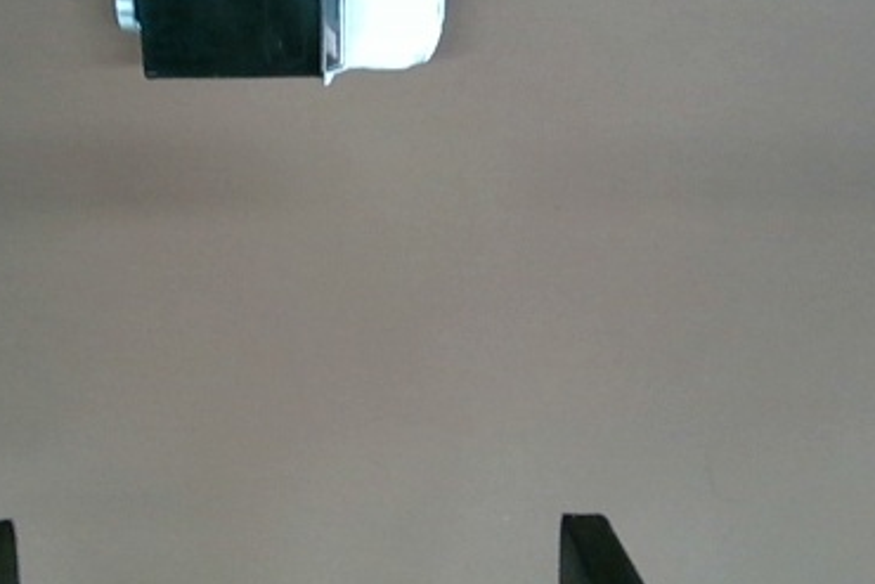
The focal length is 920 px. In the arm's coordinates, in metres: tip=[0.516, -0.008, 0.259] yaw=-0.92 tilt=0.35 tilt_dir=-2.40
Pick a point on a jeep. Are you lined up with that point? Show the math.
Jeep: at (277, 15)
Where the gripper would land: (307, 68)
Error right in the image ≈ -0.009 m
Error up in the image ≈ 0.037 m
Image right, in the arm's axes = (cos(yaw), sin(yaw)) = (cos(-0.92), sin(-0.92)) = (0.606, -0.796)
Image up, in the arm's axes = (-sin(yaw), cos(yaw)) = (0.796, 0.606)
Move = error right × image right + error up × image up = -0.009 × (0.606, -0.796) + 0.037 × (0.796, 0.606) = (0.024, 0.030) m
Goal = tip + move = (0.516, -0.008) + (0.024, 0.030) = (0.540, 0.022) m
Distance to move = √(0.024² + 0.030²) = 0.038 m
Lined up (within 0.02 m)? 0.038 ≥ 0.02, so no
